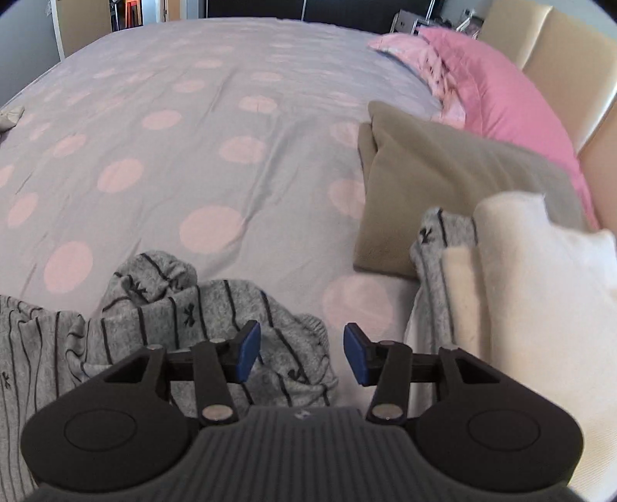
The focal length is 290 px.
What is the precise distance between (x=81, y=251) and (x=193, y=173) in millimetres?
174

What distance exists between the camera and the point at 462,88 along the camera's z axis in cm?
51.0

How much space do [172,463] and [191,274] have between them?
0.19 metres

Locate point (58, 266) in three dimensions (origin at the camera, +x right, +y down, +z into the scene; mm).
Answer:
(-283, 8, 239)

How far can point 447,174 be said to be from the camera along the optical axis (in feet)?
1.01

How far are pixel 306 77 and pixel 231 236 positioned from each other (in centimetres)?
46.7

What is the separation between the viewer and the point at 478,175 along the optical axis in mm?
328

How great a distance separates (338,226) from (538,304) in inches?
9.58

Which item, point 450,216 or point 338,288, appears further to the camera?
point 338,288

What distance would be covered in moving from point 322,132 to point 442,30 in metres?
0.72

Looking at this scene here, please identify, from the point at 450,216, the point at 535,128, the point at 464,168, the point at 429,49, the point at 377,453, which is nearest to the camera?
the point at 377,453

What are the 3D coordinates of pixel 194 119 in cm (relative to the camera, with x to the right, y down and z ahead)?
(-18.3, -23.0, 41.1)

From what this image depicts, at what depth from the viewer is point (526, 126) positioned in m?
0.42

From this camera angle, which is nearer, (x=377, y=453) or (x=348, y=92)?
(x=377, y=453)

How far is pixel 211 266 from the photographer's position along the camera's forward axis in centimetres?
27.8

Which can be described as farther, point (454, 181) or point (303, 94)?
point (303, 94)

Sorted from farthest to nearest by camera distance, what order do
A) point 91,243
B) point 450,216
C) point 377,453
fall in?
point 91,243
point 450,216
point 377,453

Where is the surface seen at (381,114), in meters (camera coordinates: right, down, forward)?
(0.111, -0.210, 0.371)

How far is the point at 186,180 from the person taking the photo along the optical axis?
335 millimetres

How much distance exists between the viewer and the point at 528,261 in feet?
0.38

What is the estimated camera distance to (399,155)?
325 millimetres

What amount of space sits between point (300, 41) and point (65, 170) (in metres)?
0.80

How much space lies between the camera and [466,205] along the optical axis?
290 millimetres
